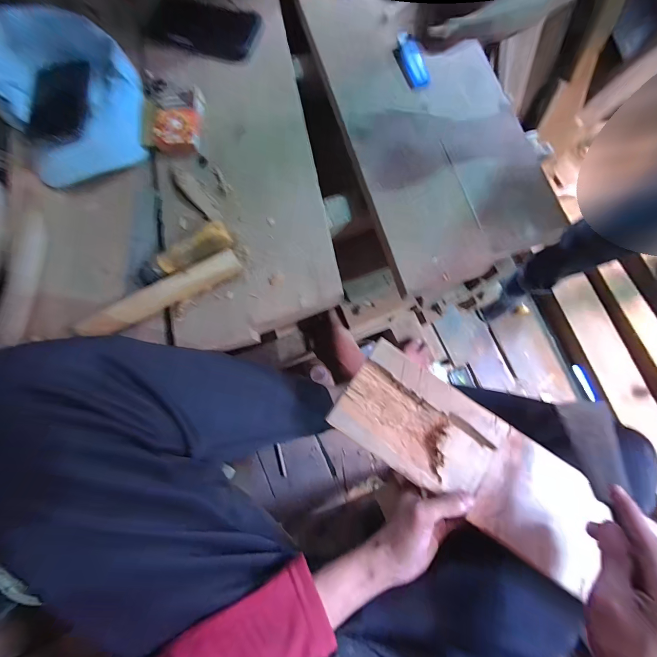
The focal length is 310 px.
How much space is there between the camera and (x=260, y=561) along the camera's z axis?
337 mm

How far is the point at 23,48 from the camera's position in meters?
0.396

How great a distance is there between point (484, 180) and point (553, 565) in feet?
1.485

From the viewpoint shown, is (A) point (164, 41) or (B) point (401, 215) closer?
(B) point (401, 215)

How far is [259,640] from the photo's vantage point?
0.983ft

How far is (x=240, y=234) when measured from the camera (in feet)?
1.268

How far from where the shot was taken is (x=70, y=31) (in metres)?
0.399

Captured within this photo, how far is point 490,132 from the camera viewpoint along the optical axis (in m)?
0.399

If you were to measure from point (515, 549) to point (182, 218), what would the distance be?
1.814ft

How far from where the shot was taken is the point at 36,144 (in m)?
0.395

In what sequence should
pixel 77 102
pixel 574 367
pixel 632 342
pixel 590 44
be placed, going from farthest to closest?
pixel 574 367, pixel 632 342, pixel 590 44, pixel 77 102

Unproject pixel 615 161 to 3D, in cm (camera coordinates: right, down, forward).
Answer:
(85.2, -49.9, 89.7)

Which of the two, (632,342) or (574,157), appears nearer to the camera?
(632,342)

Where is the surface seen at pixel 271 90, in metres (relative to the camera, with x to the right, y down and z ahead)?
(-0.081, -0.341, 0.429)

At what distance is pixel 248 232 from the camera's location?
390mm

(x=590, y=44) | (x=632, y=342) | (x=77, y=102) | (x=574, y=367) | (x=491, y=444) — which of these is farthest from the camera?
(x=574, y=367)

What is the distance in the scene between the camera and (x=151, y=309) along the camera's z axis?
1.242ft

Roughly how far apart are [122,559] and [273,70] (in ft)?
1.992

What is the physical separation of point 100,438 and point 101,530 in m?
0.081

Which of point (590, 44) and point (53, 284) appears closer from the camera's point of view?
point (53, 284)

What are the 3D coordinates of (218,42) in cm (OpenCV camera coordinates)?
(-16.0, -42.0, 43.9)

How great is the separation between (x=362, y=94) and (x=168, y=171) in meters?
0.288

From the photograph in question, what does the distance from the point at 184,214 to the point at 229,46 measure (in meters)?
0.269
